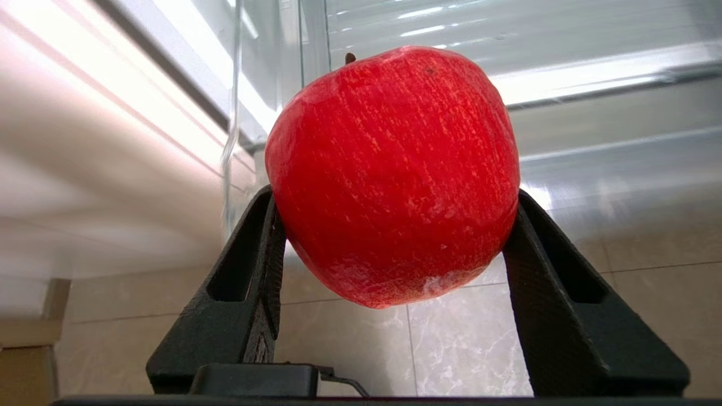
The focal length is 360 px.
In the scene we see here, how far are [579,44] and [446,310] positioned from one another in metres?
0.886

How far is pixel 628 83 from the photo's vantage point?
39.8 centimetres

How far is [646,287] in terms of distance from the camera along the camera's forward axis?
1040 mm

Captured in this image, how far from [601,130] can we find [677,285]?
0.951 meters

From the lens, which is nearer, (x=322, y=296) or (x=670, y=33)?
(x=670, y=33)

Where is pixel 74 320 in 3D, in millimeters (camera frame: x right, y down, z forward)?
(-1013, 409, 1254)

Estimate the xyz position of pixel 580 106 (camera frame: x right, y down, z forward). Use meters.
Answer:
(0.247, -0.110, 0.411)

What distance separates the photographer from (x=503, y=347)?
104.1 cm

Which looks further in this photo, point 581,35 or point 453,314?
point 453,314

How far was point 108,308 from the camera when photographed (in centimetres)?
126.5

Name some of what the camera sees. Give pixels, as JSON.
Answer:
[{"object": "apple", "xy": [395, 175]}]

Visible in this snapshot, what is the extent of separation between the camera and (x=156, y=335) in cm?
119.0

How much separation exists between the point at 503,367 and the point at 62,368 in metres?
1.435

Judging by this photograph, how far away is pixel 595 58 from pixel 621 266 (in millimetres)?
938

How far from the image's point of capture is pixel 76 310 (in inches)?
49.75

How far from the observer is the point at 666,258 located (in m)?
1.058

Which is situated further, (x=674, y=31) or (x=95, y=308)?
(x=95, y=308)

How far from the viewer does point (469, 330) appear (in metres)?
1.071
